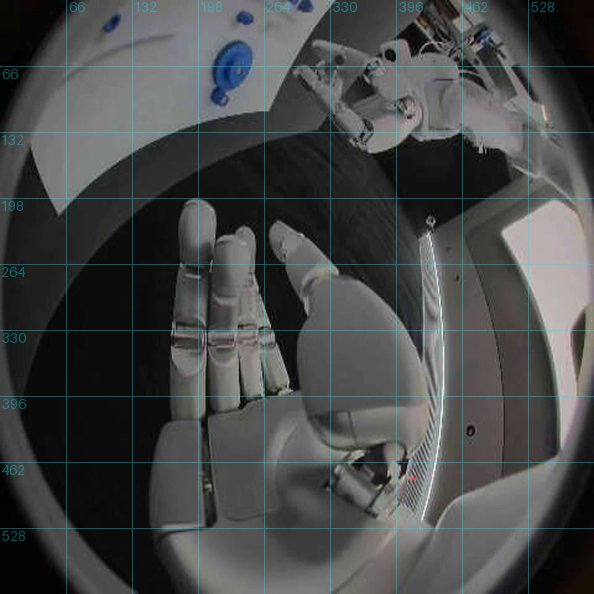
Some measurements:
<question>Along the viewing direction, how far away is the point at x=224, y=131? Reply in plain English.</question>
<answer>In this image, the depth of the point at x=224, y=131 is roughly 228 millimetres.</answer>
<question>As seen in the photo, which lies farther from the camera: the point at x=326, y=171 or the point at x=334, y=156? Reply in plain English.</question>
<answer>Between the point at x=326, y=171 and the point at x=334, y=156, the more distant from the lens is the point at x=334, y=156.</answer>
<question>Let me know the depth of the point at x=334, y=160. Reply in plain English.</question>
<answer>In camera coordinates, the point at x=334, y=160 has a depth of 1192 millimetres.</answer>
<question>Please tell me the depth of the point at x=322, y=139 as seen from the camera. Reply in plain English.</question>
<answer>The point at x=322, y=139 lies at roughly 1187 millimetres from the camera.</answer>
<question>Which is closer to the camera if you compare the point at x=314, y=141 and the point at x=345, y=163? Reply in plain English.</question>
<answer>Of the point at x=314, y=141 and the point at x=345, y=163, the one in front from the camera's view is the point at x=314, y=141.</answer>
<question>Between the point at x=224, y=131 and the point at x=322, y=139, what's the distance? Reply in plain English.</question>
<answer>The distance separating the point at x=224, y=131 and the point at x=322, y=139 is roughly 1339 millimetres.</answer>
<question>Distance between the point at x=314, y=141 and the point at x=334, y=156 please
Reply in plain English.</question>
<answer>The point at x=314, y=141 and the point at x=334, y=156 sit about 227 millimetres from each other.</answer>
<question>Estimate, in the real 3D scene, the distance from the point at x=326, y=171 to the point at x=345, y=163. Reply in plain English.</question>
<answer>The distance from the point at x=326, y=171 to the point at x=345, y=163 is 457 millimetres.</answer>
